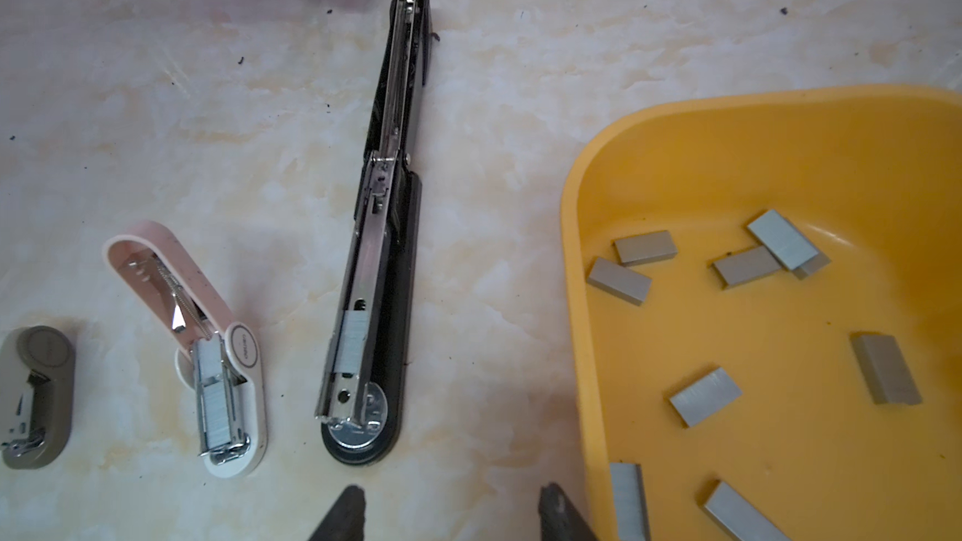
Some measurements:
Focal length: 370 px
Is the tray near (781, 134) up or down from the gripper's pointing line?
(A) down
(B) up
B

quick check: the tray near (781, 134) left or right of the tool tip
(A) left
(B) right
B

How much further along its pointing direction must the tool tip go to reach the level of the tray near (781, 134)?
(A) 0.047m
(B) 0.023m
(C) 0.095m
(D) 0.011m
C

